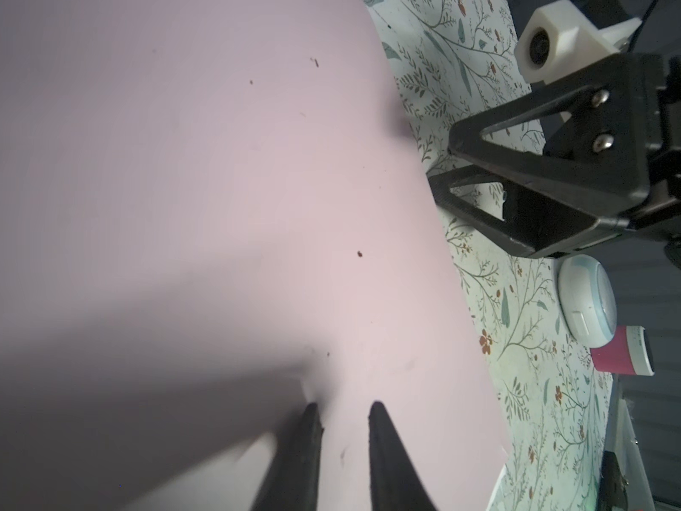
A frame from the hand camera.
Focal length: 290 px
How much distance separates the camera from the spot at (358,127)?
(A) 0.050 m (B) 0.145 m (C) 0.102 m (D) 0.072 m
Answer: B
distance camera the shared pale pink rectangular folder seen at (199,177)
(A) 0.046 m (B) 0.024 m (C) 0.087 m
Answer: C
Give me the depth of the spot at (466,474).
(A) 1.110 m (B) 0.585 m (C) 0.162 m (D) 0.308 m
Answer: C
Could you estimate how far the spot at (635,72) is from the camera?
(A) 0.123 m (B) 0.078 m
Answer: A
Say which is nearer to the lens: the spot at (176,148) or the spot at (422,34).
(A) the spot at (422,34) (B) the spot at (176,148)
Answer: B
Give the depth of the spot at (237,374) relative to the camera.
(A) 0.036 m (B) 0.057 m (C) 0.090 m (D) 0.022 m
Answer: C
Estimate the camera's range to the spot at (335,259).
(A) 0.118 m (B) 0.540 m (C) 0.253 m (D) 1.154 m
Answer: A
